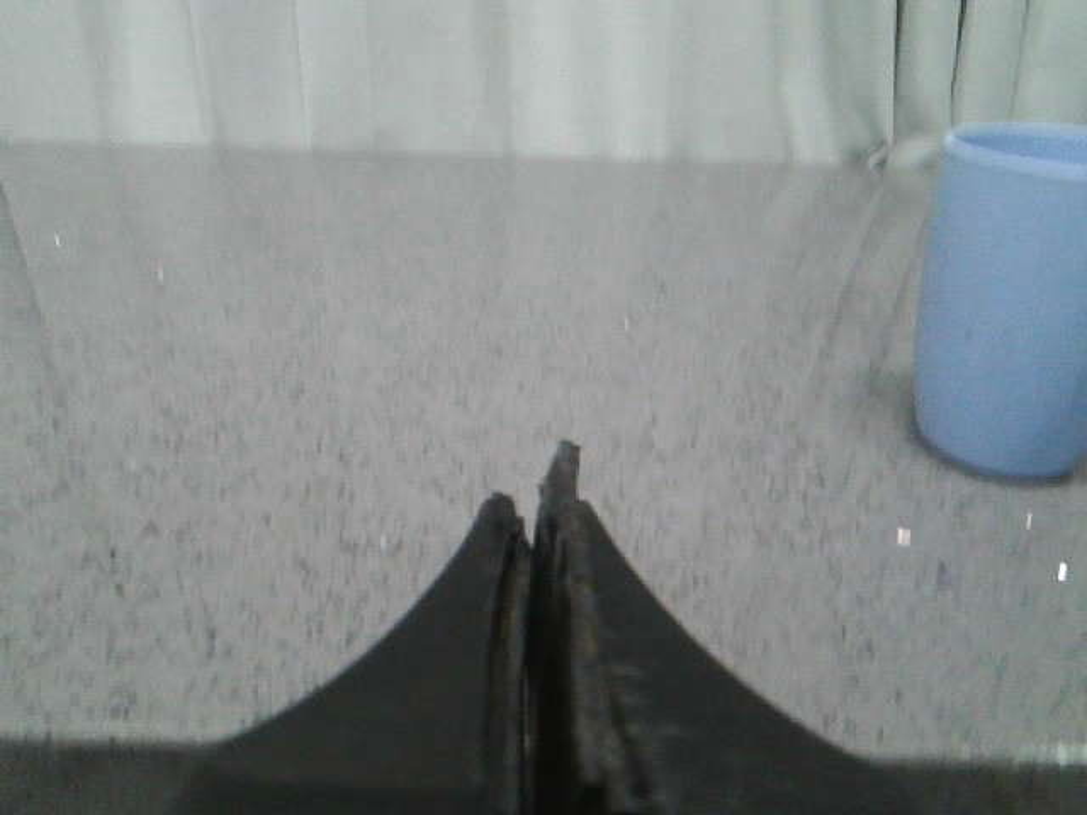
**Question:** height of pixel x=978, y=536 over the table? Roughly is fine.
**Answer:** 0cm

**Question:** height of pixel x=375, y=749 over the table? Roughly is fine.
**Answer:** 11cm

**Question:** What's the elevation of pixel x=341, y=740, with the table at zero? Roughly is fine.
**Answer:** 10cm

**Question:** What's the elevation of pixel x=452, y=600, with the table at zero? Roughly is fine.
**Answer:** 9cm

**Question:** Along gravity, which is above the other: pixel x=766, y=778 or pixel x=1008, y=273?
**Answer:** Pixel x=766, y=778

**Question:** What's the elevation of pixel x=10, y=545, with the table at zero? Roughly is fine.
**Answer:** 0cm

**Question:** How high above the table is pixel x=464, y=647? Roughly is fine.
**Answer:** 10cm

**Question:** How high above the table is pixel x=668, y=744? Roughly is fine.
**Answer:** 10cm

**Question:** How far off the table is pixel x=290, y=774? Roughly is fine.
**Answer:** 11cm

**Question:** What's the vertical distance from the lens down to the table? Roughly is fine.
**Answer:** 16cm

